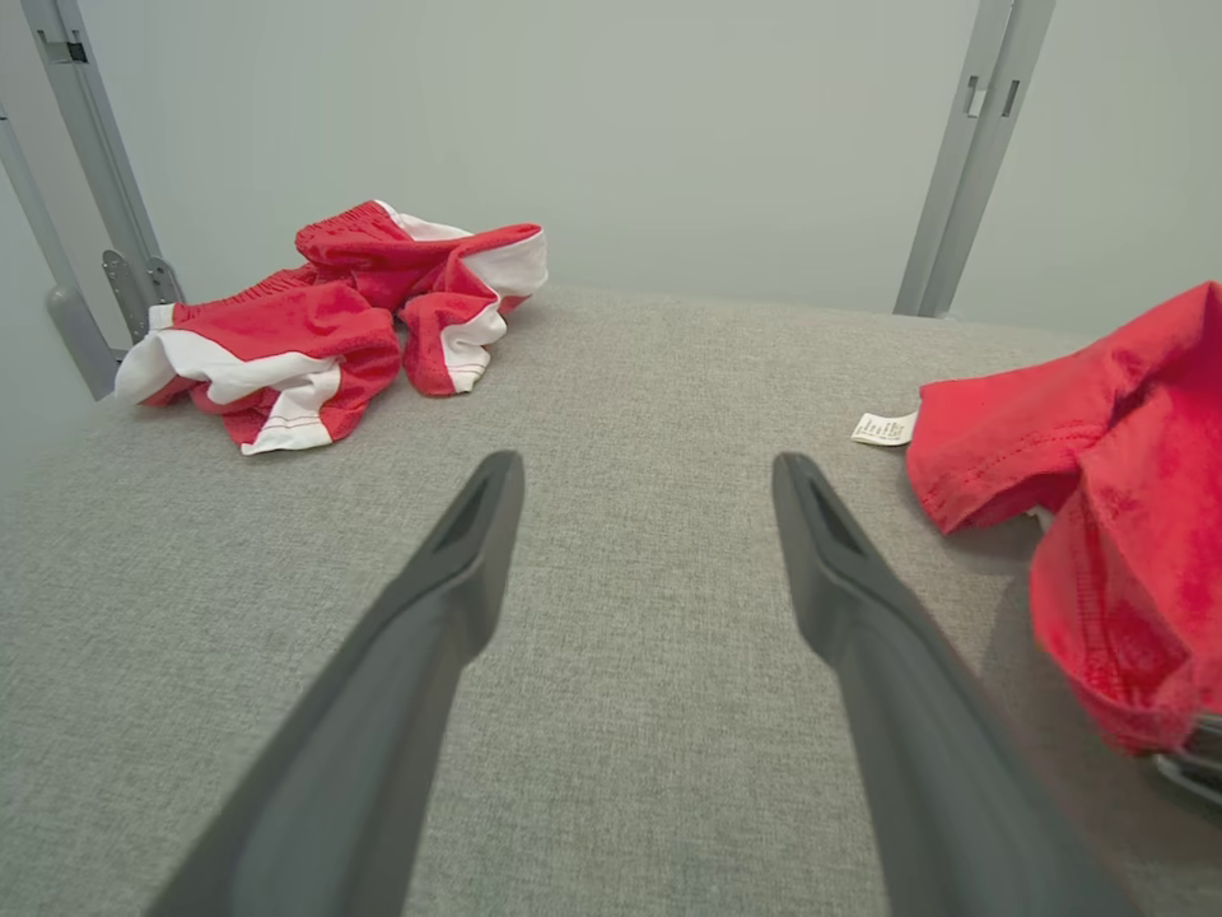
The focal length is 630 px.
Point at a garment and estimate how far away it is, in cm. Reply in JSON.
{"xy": [280, 358], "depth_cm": 27.2}
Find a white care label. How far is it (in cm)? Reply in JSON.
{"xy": [886, 431], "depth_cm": 30.4}
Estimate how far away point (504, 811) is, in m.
0.166
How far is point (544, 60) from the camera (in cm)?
61.2
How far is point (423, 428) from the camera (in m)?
0.288
